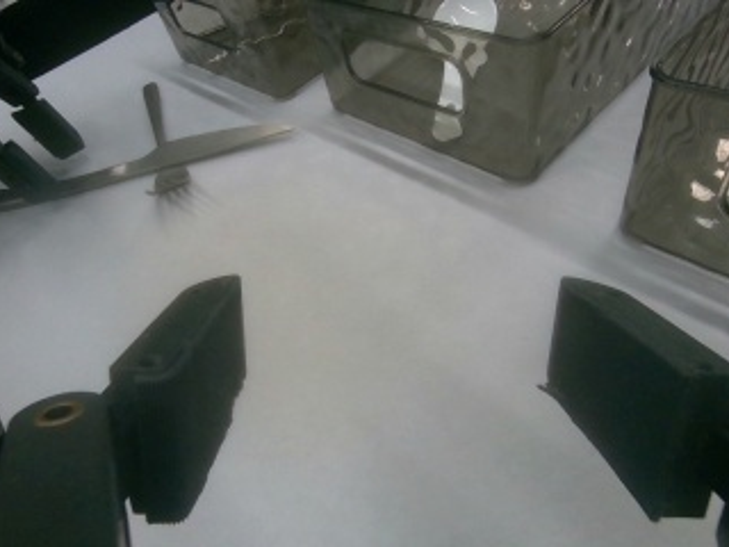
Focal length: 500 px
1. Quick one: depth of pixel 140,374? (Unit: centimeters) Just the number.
6.4
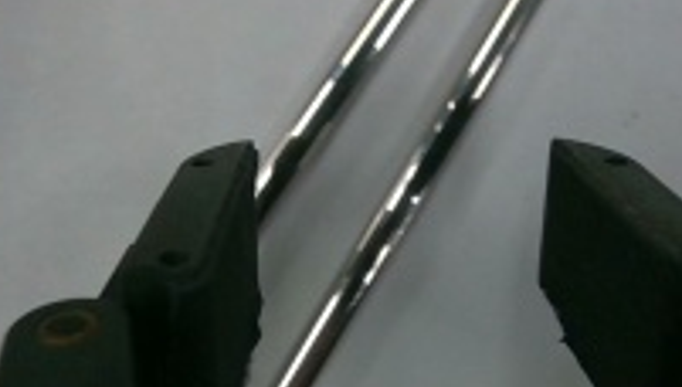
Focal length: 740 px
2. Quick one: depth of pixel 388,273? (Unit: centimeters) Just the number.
13.3
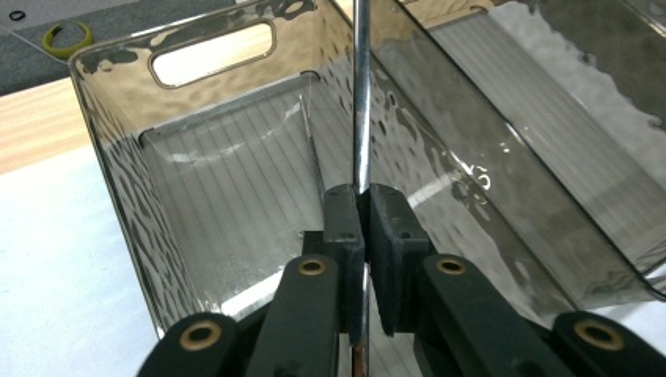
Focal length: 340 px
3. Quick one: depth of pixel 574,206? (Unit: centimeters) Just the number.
16.4
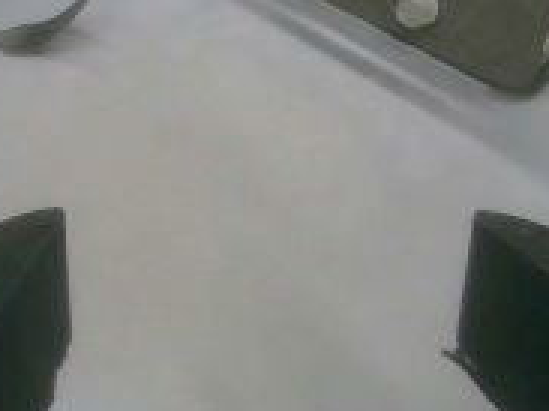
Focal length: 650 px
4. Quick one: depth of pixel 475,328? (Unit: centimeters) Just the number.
10.1
